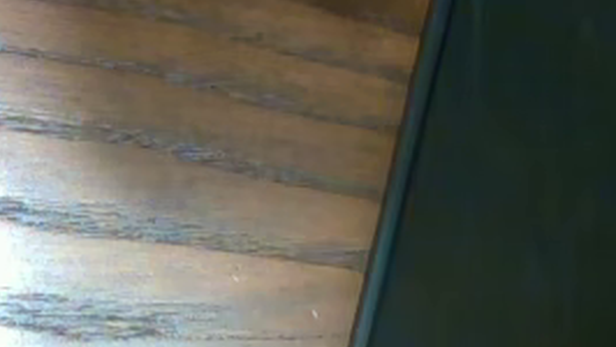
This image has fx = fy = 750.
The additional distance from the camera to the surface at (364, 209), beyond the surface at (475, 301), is 3.1 centimetres.
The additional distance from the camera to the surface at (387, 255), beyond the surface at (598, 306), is 6.1 centimetres.
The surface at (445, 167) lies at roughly 13.3 centimetres from the camera.
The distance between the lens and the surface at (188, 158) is 13.9 centimetres.
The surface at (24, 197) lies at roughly 13.5 centimetres from the camera.
